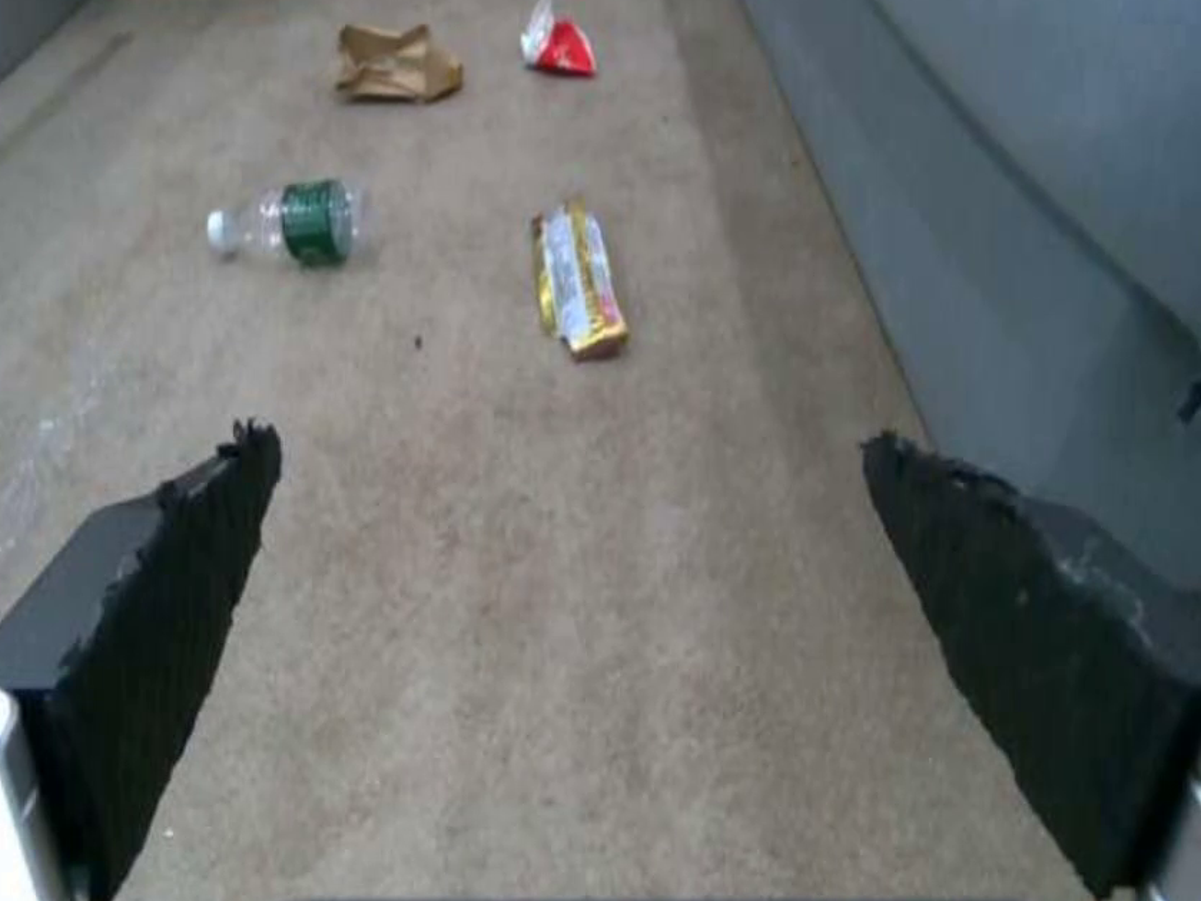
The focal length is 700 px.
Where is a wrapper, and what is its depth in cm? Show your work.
Position in the image: (577, 284)
Edges: (537, 292), (611, 272)
Span in pixels = √((611 − 537)² + (292 − 272)²) = 77 px
True span ≈ 7.4 cm
Depth = focal length × true span / span in pixels = 700 × 7.4 / 77 = 67.3 cm
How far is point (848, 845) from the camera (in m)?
0.38
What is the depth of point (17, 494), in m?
0.57
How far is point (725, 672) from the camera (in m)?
0.44
